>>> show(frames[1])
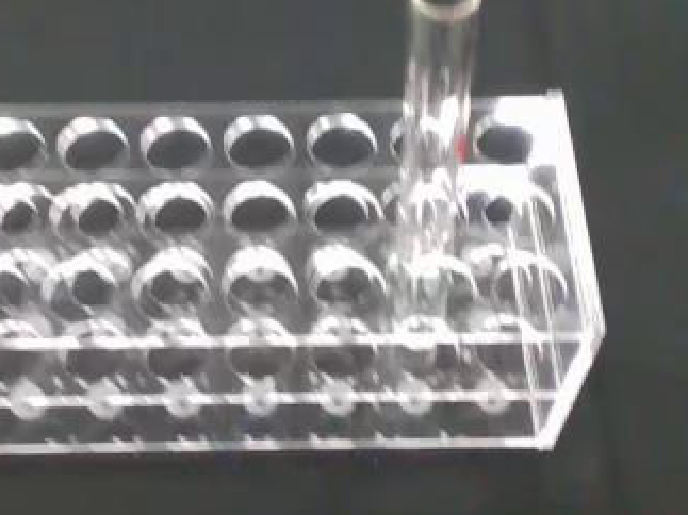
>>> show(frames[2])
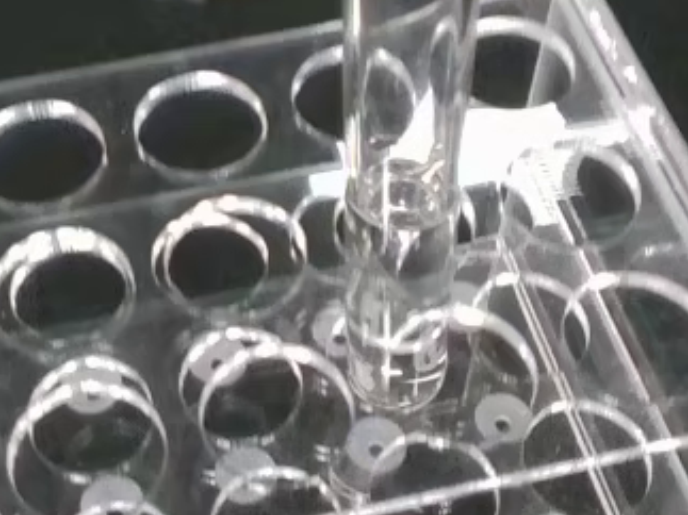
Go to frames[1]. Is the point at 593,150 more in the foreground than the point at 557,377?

no

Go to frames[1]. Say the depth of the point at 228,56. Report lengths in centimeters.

48.2 centimeters

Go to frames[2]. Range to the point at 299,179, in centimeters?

19.4 centimeters

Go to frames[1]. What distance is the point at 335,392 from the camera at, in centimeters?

37.0 centimeters

